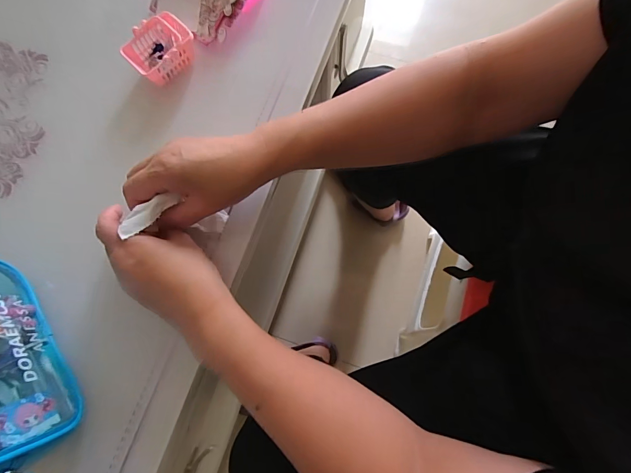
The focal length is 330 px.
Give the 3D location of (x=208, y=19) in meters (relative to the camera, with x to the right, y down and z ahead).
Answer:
(-0.121, -0.246, 0.377)

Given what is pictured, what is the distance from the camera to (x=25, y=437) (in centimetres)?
23.9

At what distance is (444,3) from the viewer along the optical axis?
103.4 cm

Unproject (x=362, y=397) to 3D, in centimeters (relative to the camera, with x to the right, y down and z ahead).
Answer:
(3.7, 12.8, 26.8)

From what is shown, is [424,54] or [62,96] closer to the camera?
[62,96]

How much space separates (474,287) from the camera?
1.690ft

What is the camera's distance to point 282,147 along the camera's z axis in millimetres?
281

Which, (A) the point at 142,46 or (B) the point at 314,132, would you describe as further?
(A) the point at 142,46

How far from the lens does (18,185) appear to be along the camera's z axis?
358 mm

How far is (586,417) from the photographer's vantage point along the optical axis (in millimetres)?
186

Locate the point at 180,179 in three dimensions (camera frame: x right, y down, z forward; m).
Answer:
(-0.110, -0.046, 0.273)

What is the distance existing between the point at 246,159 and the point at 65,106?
0.259 m

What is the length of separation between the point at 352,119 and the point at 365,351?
597mm

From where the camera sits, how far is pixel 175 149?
0.901ft

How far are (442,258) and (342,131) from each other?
488 millimetres

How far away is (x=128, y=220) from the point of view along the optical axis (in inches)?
10.82

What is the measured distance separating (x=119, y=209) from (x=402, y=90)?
0.911ft

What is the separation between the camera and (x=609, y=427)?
0.560 feet

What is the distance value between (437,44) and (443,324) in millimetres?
930

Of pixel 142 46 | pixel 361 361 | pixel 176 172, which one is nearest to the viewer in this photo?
pixel 176 172

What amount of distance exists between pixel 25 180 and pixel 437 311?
2.211ft

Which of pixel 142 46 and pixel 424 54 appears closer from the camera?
pixel 142 46

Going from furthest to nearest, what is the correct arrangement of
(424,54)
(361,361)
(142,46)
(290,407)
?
1. (424,54)
2. (361,361)
3. (142,46)
4. (290,407)
